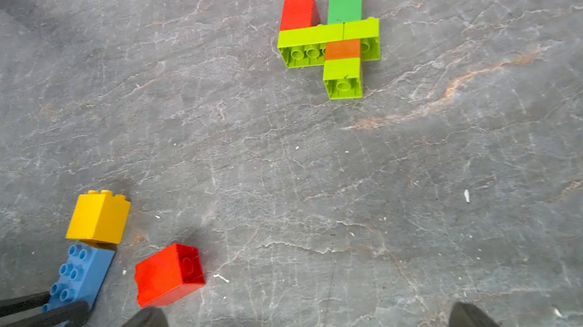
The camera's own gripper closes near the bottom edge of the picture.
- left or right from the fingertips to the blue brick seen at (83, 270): left
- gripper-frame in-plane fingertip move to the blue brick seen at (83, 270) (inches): left: 8.0; down: 4.9
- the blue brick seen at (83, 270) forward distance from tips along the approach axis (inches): 5.2
